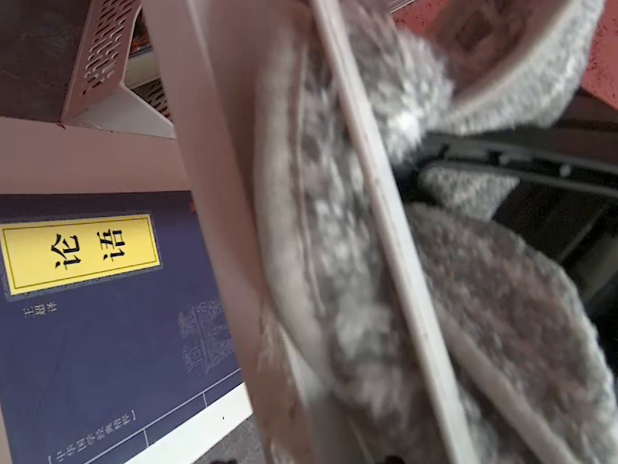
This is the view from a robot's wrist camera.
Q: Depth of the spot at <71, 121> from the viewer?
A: I'd say 0.473 meters.
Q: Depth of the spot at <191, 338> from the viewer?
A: I'd say 0.296 meters.
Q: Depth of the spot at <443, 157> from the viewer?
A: I'd say 0.118 meters.
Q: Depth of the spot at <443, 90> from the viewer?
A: I'd say 0.102 meters.
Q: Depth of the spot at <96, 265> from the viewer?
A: I'd say 0.249 meters.
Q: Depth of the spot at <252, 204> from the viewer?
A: I'd say 0.082 meters.
